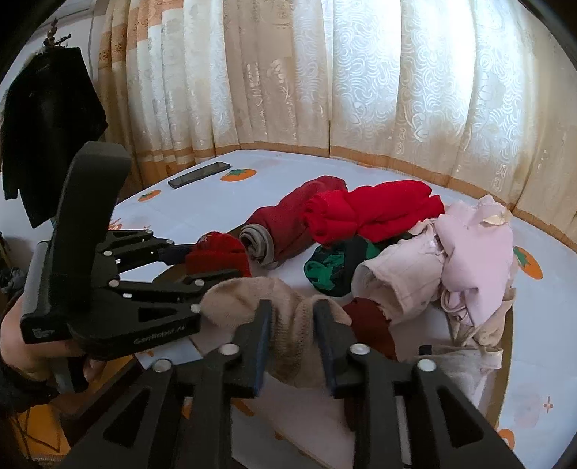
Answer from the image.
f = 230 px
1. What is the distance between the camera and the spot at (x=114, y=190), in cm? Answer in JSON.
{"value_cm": 6.9}
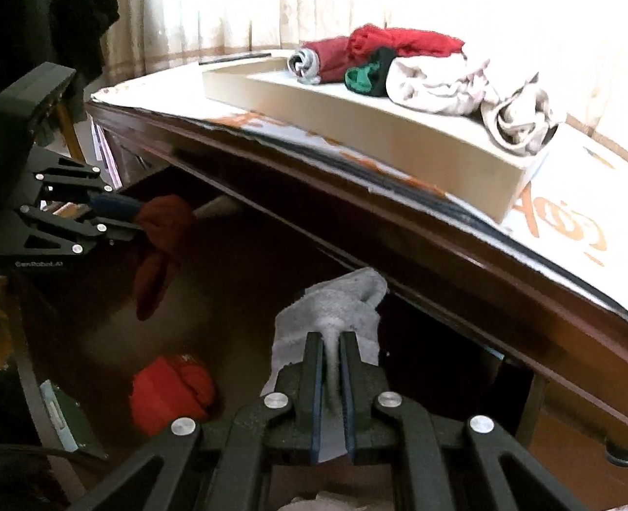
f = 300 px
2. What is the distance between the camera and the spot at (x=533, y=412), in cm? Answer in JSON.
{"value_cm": 12.5}
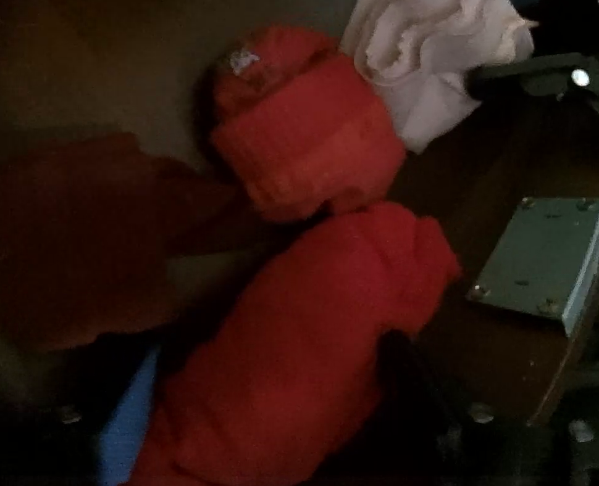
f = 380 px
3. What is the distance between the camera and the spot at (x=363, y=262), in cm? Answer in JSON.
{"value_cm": 11.8}
